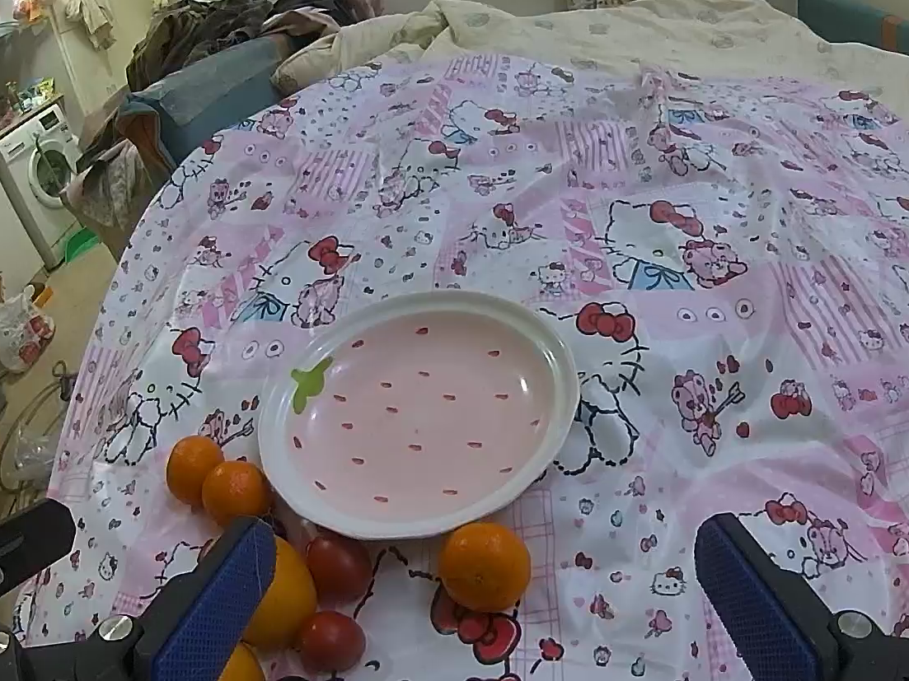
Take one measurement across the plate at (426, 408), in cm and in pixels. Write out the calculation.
True size: about 19.5 cm
Opposite edges: (266, 474), (570, 354)
Apparent size = sqrt((570 - 266)^2 + (474 - 354)^2) = 327 px
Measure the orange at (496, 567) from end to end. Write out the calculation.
True size: about 4.2 cm
Opposite edges: (438, 567), (530, 567)
Apparent size = 530 - 438 = 92 px
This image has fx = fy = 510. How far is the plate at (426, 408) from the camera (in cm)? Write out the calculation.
Depth = focal length * true size / apparent size = 510 * 19.5 / 327 = 30.4 cm
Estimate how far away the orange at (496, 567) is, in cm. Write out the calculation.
Depth = focal length * true size / apparent size = 510 * 4.2 / 92 = 23.3 cm
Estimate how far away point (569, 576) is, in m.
0.231
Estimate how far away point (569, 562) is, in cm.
23.5
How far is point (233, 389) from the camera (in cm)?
34.3
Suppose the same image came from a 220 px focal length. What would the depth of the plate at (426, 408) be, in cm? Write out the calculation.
Depth = focal length * true size / apparent size = 220 * 19.5 / 327 = 13.1 cm
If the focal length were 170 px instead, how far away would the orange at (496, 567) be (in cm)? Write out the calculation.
Depth = focal length * true size / apparent size = 170 * 4.2 / 92 = 7.8 cm
